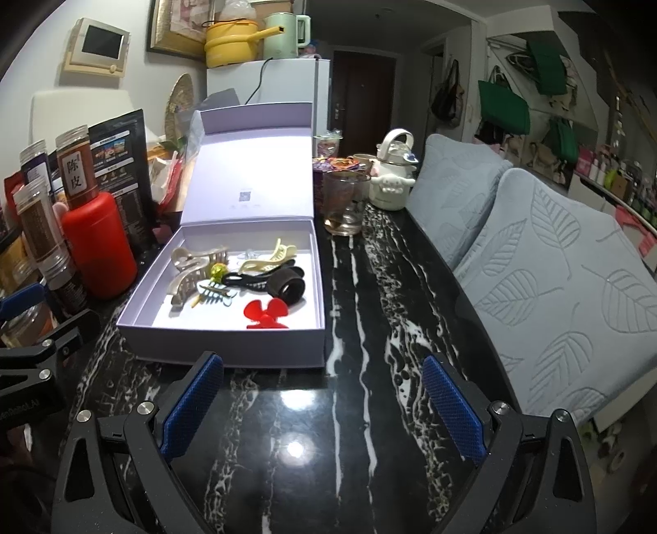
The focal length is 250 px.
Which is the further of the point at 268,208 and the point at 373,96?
the point at 373,96

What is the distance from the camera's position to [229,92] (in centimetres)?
45.4

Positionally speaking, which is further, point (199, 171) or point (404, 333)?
point (199, 171)

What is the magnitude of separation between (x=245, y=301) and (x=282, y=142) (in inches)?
12.03

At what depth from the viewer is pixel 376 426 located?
0.651 feet

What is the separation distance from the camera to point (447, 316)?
0.310 m

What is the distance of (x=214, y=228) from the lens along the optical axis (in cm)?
37.3

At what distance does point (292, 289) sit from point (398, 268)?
0.181m

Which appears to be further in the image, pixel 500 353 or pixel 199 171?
pixel 199 171

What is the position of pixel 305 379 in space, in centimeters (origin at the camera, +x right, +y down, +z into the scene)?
(-1.8, 9.8, 23.7)

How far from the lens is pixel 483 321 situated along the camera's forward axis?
1.262ft

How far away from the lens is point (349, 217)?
43.9 centimetres

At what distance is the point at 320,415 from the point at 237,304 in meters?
0.175

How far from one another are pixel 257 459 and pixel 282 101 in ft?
3.547

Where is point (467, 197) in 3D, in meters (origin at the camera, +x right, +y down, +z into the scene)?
(0.410, -0.237, 0.613)

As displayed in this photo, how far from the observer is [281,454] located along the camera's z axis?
0.174m

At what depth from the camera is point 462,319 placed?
30.8 centimetres

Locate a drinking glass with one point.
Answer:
(345, 206)
